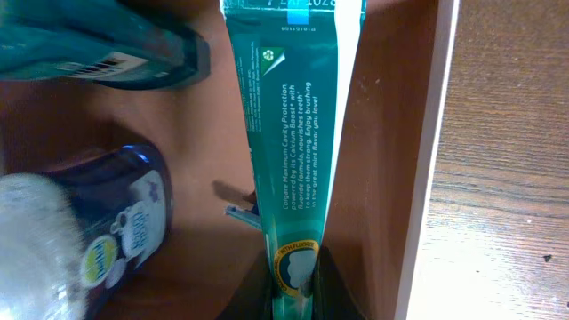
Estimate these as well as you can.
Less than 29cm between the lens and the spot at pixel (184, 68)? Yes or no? Yes.
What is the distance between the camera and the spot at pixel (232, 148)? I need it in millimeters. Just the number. 208
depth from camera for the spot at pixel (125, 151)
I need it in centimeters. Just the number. 19.4
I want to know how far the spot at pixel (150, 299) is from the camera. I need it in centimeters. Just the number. 21.5
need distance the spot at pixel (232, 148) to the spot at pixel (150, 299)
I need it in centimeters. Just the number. 13.0
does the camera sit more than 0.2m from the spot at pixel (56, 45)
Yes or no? No.
